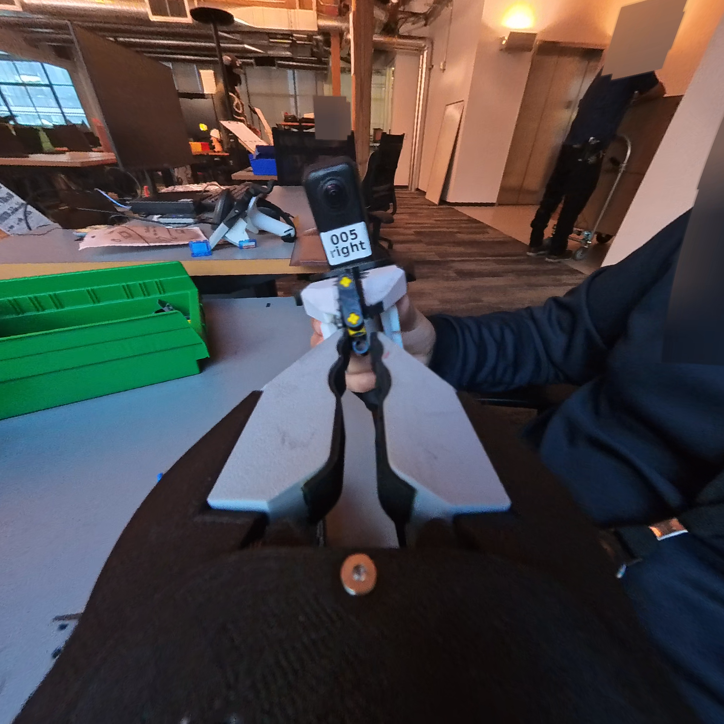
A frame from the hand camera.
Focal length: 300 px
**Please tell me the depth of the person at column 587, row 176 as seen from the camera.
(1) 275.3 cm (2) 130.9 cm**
1

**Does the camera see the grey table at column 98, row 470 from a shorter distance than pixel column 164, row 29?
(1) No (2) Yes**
2

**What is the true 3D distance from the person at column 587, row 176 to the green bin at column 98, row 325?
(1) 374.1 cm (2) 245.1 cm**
1

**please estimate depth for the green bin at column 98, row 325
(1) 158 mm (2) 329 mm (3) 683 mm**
2

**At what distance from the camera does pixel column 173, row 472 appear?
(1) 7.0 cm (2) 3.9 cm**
1

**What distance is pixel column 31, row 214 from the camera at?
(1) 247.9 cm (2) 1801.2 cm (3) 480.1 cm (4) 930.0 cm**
1

